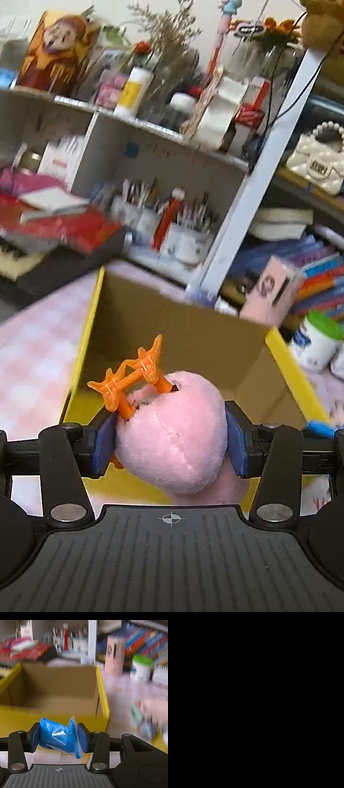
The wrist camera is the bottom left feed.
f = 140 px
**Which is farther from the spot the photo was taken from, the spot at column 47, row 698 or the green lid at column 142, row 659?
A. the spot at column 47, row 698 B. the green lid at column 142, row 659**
B.

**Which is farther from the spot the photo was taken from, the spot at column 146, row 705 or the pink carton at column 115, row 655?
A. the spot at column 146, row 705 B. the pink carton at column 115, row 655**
B.

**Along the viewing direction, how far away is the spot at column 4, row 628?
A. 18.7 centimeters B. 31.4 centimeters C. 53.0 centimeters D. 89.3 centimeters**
D.

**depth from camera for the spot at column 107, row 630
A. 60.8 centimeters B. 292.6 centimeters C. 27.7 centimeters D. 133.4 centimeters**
A.

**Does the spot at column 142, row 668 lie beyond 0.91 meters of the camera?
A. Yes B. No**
B.

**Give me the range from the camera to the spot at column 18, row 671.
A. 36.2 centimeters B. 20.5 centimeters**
A.

